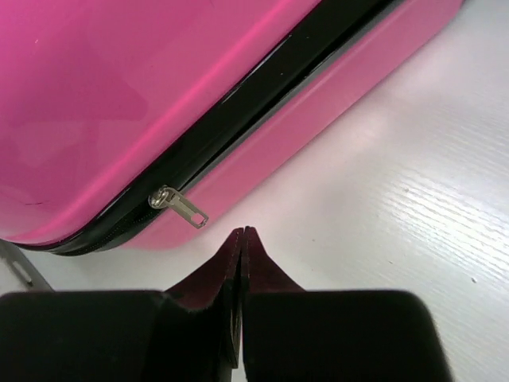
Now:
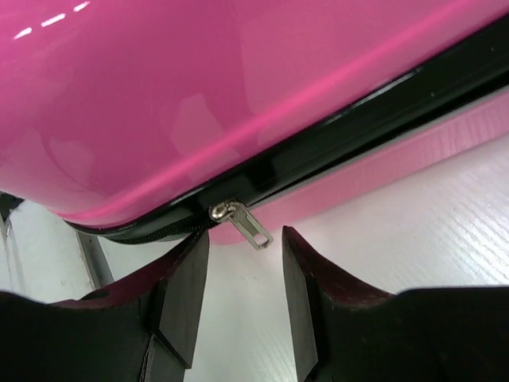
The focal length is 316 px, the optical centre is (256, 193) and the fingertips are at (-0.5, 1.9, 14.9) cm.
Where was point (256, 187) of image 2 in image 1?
[180, 170]
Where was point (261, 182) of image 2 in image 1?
[182, 165]
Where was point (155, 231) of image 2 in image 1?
[109, 229]
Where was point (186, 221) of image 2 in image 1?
[133, 213]
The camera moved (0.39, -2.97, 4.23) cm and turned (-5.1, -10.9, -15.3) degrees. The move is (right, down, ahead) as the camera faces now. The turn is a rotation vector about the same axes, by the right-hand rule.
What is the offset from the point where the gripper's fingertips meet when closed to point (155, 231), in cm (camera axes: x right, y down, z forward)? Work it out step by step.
Same point in image 1: (109, 229)
Lens distortion: small
Corrected for the turn = (109, 229) rotated by (5.1, 10.9, 15.3) degrees = (176, 170)
Disparity in y = 170 - 231 = -61 px
Pixels from centre = 170 - 193 = -23 px
Depth = (focal length · move down - pixels from centre · move ahead) / disparity = (316 · (-2.97) - (-23) · 4.23) / (-61) = (-938.52 - (-97.29)) / (-61) = -841.23 / (-61) = 13.8 cm
Right of the camera = (x - centre x) · depth / focal length = (155 - 256) · 13.8 / 316 = -4.4 cm
Down from the camera = (y - centre y) · depth / focal length = (231 - 193) · 13.8 / 316 = 1.7 cm
From the fingertips = (right, down, depth) - fingertips = (-4.4, 1.7, 13.8) - (-0.5, 1.9, 14.9) = (-3.9, -0.2, -1.1) cm
Is that point where the fingertips would close? maybe
